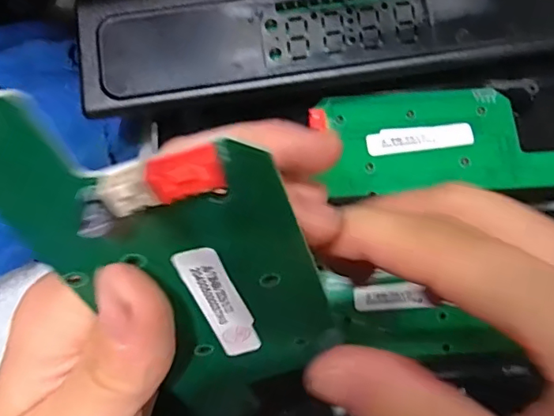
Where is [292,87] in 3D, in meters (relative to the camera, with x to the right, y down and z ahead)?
(0.007, -0.055, 0.232)

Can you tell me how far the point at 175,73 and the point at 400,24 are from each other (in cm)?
10.4

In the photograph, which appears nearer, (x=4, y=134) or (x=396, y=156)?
(x=4, y=134)

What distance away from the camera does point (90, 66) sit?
0.234 meters

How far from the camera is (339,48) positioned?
0.228 meters

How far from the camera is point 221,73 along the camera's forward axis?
23.1cm

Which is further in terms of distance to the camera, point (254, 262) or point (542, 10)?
point (542, 10)

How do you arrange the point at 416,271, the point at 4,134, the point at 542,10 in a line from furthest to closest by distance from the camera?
the point at 542,10
the point at 416,271
the point at 4,134

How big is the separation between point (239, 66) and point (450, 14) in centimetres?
10.0

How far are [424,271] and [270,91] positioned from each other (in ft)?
0.452

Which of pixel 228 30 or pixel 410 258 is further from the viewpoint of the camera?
pixel 228 30

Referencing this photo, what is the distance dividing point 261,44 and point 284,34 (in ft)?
0.038

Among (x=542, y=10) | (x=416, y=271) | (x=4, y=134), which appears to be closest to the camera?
(x=4, y=134)

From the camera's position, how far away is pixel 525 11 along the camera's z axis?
22.5 cm

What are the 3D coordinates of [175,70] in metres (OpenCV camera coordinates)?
(-0.045, -0.061, 0.232)

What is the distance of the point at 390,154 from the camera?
0.236 metres

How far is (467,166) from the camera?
23.1 centimetres

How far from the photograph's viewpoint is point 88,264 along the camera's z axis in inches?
4.43

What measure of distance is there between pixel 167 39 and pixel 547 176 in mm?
182

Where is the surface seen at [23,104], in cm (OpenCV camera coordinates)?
(-4.3, -1.8, 9.1)

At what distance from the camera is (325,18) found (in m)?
0.230

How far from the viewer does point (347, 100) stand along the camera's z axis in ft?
0.812

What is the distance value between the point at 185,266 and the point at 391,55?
151mm
